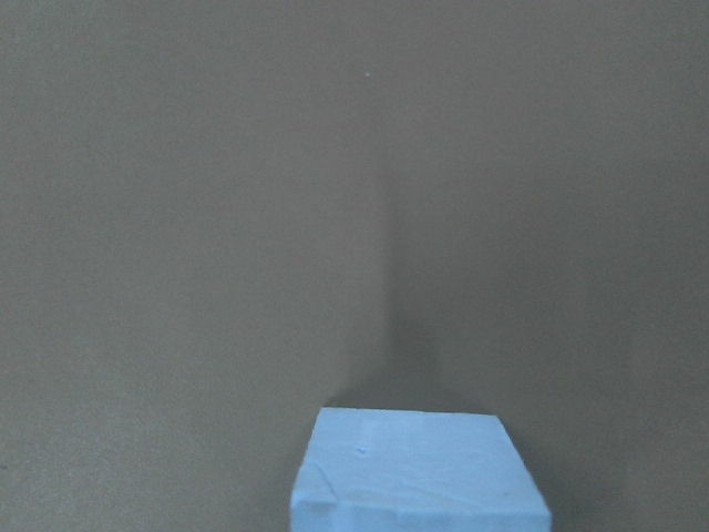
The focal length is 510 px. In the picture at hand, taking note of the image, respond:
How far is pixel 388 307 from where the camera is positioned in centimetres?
17.8

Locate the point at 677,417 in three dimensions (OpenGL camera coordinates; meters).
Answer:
(0.112, -0.052, -0.177)

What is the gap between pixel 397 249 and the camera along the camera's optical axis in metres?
0.176

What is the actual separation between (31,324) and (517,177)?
0.180 metres

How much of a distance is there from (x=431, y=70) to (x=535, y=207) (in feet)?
0.188

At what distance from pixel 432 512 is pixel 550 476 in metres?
0.085

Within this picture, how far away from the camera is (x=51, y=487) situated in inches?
7.58

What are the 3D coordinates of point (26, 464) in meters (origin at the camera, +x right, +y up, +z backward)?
(-0.123, -0.074, -0.192)

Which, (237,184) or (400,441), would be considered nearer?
(400,441)

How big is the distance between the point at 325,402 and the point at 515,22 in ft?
0.470

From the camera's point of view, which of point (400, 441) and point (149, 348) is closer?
point (400, 441)

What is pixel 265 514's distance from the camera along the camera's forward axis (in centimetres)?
18.8

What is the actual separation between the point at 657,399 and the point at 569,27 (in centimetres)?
12.9

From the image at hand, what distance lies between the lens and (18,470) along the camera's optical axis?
0.632ft

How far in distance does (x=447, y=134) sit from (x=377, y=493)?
0.370 feet

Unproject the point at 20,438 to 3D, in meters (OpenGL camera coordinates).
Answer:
(-0.125, -0.064, -0.191)

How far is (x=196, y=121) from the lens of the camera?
0.176 meters

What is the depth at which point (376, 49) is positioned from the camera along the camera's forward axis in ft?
0.558

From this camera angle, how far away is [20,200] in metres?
0.182

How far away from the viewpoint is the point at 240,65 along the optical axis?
0.568 ft
